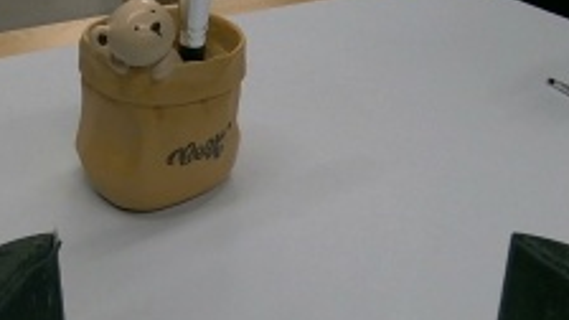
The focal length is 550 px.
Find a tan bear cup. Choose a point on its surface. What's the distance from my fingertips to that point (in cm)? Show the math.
Where the fingertips would meet: at (271, 267), depth: about 11.4 cm
Tan bear cup: at (158, 125), depth: about 25.0 cm
Ahead = object depth - fingertip depth = 25.0 - 11.4 = 13.6 cm
Right of the fingertips: about -3.9 cm
Down from the fingertips: about -5.5 cm
Straight-line distance = sqrt(ahead^2 + right^2 + down^2) = sqrt(13.6^2 + (-3.9)^2 + (-5.5)^2) = 15.2 cm
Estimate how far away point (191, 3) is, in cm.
22.6
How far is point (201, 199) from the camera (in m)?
0.294
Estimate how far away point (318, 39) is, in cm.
47.7
